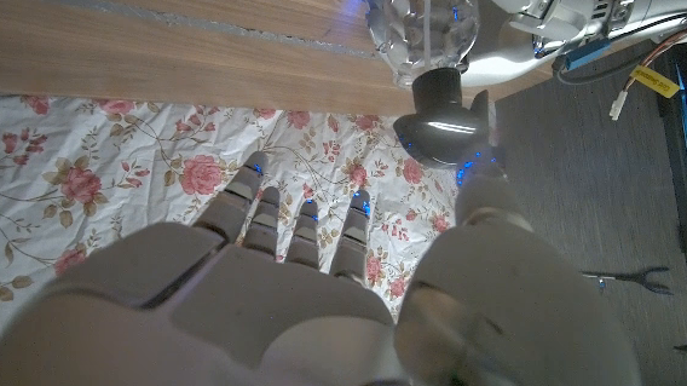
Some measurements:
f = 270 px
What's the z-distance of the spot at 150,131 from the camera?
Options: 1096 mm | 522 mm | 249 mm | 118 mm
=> 522 mm
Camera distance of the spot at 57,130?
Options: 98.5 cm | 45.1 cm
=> 45.1 cm
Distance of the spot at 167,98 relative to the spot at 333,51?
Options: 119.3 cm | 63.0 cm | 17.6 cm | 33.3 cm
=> 33.3 cm
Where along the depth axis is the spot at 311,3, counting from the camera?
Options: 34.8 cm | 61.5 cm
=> 34.8 cm
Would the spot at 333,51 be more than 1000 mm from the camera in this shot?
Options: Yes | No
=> No
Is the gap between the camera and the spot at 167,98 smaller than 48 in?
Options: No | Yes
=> Yes
